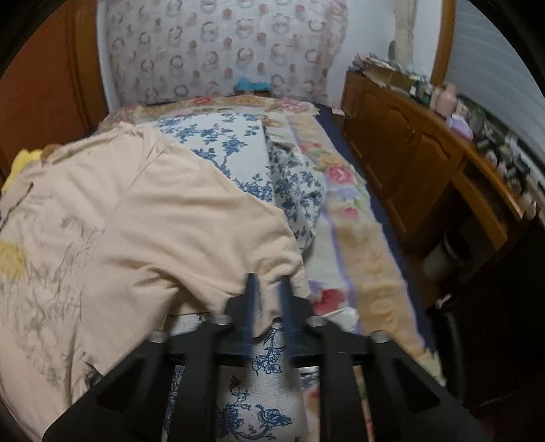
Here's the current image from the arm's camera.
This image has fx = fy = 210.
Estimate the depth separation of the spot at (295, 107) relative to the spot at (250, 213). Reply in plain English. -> 96.4 cm, approximately.
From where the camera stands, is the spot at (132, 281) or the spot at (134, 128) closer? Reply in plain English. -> The spot at (132, 281) is closer to the camera.
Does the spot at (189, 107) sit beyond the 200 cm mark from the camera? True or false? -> False
